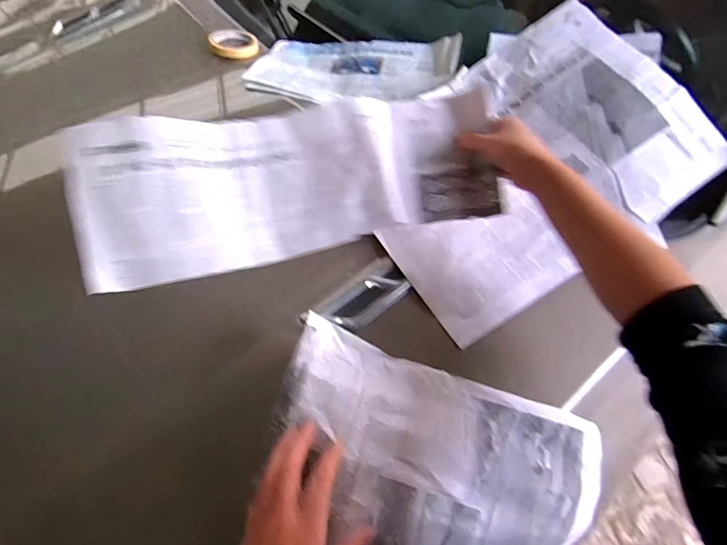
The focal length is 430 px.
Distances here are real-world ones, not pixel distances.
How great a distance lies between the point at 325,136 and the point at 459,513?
444 millimetres

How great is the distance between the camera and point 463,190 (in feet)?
1.747

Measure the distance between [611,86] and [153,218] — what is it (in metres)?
0.670

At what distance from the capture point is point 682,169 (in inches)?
23.77

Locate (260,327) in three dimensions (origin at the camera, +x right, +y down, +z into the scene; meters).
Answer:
(-0.134, 0.071, 0.560)

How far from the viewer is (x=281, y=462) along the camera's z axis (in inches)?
14.96

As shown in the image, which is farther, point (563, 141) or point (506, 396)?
point (563, 141)

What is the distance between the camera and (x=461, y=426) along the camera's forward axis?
466 millimetres

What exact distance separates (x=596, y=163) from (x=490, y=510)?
49.5 cm

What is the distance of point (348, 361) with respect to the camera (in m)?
0.465

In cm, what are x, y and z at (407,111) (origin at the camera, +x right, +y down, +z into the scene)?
(5.8, -21.4, 56.1)

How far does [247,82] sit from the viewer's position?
0.775m

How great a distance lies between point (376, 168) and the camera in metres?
0.505

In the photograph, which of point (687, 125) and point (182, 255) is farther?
point (687, 125)

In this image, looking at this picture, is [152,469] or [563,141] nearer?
[152,469]

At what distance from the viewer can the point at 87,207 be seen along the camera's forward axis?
0.438m

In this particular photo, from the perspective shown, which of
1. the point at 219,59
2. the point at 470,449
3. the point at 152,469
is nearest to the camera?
the point at 470,449

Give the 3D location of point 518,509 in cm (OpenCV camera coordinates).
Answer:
(16.2, 24.7, 44.2)

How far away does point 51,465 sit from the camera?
1.638 feet

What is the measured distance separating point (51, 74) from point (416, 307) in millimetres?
853

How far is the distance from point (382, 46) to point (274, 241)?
0.525m

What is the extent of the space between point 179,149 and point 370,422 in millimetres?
359

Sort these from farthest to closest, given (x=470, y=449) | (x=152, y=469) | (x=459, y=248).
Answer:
(x=459, y=248)
(x=152, y=469)
(x=470, y=449)
